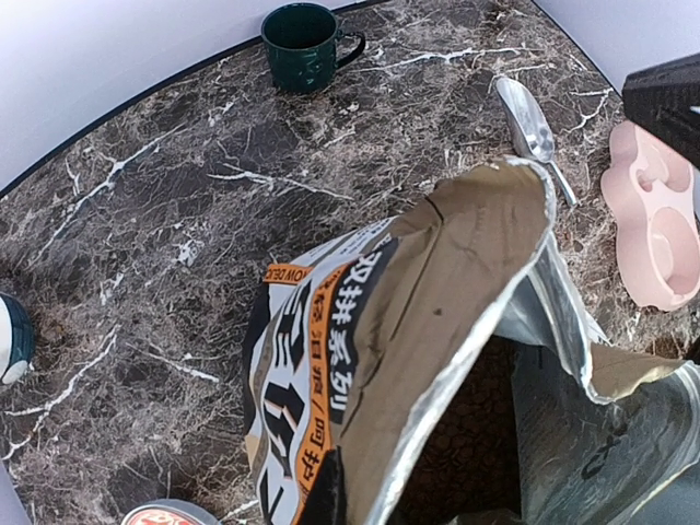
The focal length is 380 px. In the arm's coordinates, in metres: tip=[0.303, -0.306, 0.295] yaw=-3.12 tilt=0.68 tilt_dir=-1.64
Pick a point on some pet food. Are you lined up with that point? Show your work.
Pet food: pixel (465, 443)
Where the gripper would land if lowered vertically: (326, 390)
Error right in the picture ≈ 0.075 m
Error up in the picture ≈ -0.023 m
Picture right, in the arm's axes = (cos(yaw), sin(yaw)) = (cos(-3.12), sin(-3.12)) = (-1.000, -0.022)
Picture up, in the arm's axes = (-sin(yaw), cos(yaw)) = (0.022, -1.000)
Move = error right · picture right + error up · picture up = 0.075 · (-1.000, -0.022) + (-0.023) · (0.022, -1.000) = (-0.076, 0.021) m
New position = tip + move = (0.303, -0.306) + (-0.076, 0.021) = (0.227, -0.285) m
Length of the move = √((-0.076)² + 0.021²) = 0.079 m
Lined up (within 0.02 m)? 0.079 ≥ 0.02, so no
